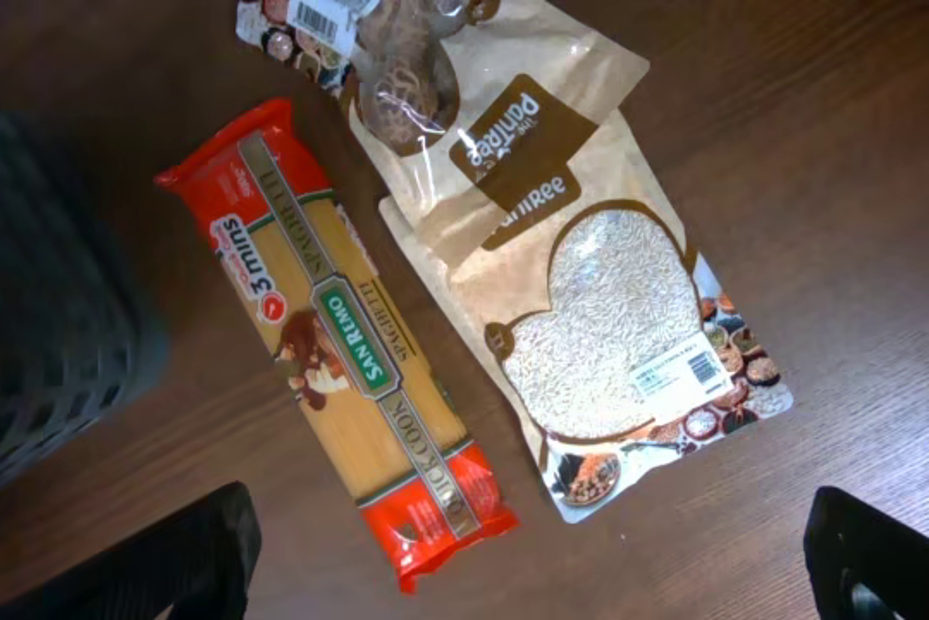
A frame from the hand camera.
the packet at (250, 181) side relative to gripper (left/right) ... left
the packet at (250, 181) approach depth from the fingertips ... 271 millimeters
